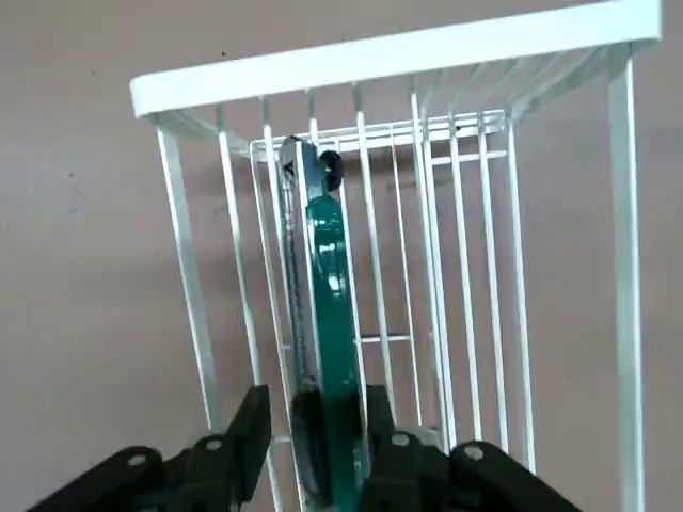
left/right + up/down from the gripper axis to the dark green utility knife located at <326, 276>
=> 0.2 cm right and 4.8 cm up, roughly.
